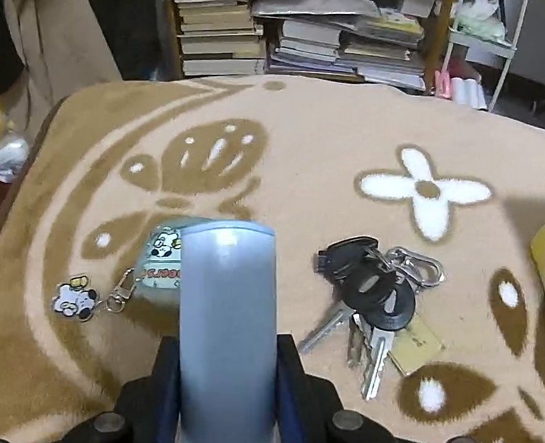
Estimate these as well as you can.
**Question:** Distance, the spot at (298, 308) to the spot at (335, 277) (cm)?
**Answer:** The distance is about 2.8 centimeters.

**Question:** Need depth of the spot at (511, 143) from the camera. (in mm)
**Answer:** I'd say 345 millimeters.

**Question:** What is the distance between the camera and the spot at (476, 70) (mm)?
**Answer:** Approximately 1172 millimeters.

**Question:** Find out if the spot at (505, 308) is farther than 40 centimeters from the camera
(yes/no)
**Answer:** No.

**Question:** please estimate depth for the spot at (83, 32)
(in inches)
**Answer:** The spot at (83, 32) sits about 29.7 inches away.

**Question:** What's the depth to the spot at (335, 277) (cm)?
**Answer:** That's 22.7 centimeters.

